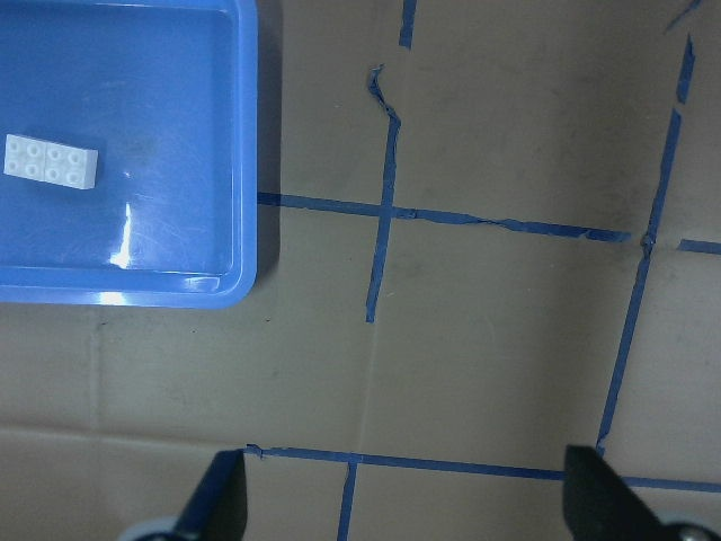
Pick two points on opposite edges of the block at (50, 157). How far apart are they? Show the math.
Real size ≈ 3.3 cm
Endpoints: (46, 182), (54, 142)
Size in the image = √((54 - 46)² + (182 - 142)²) = 41 px
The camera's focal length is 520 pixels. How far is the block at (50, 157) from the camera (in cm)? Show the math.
Depth = focal length · real size / size in the image = 520 · 3.3 / 41 = 41.9 cm
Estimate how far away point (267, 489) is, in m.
0.51
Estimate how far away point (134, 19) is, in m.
0.42
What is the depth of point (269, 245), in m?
0.46
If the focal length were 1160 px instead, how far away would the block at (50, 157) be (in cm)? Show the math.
Depth = focal length · real size / size in the image = 1160 · 3.3 / 41 = 93.4 cm
